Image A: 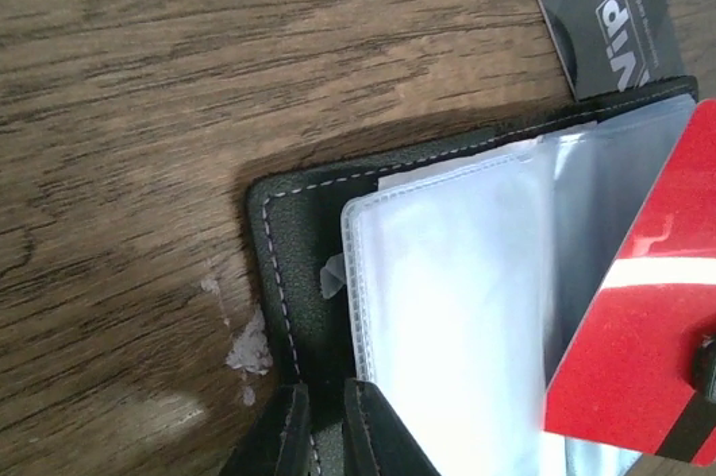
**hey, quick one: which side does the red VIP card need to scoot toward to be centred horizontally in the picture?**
Left

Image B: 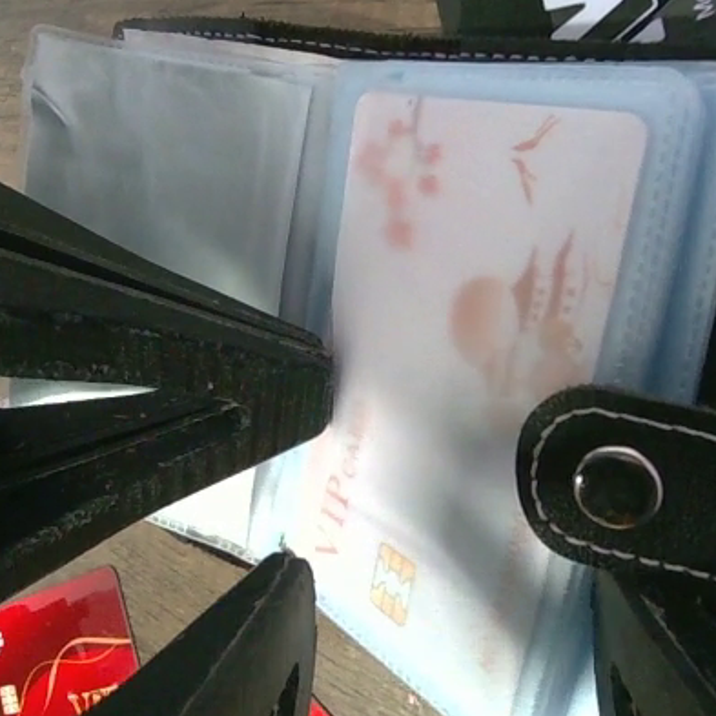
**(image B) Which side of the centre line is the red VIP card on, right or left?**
Left

